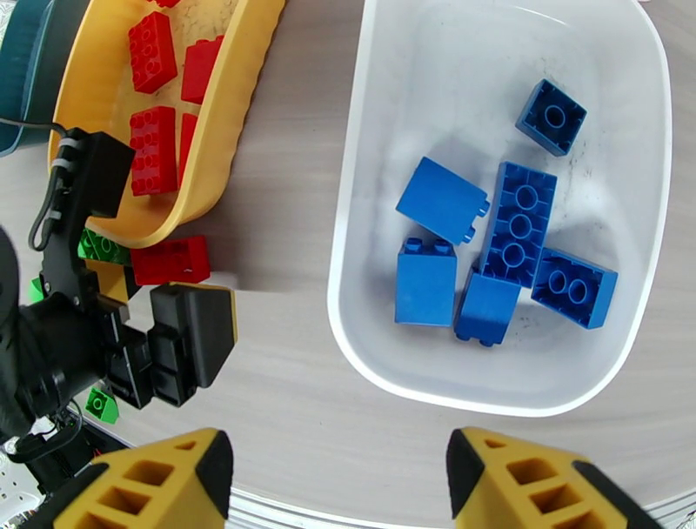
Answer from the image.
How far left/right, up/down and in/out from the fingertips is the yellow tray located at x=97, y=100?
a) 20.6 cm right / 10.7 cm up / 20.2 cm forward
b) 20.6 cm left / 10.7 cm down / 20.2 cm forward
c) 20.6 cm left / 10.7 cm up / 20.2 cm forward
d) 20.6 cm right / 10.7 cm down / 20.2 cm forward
c) 20.6 cm left / 10.7 cm up / 20.2 cm forward
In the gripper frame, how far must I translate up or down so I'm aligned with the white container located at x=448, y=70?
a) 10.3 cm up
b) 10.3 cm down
a) 10.3 cm up
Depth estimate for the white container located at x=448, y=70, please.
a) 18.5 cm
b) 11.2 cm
a) 18.5 cm
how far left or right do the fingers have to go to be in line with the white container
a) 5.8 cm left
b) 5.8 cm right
b) 5.8 cm right
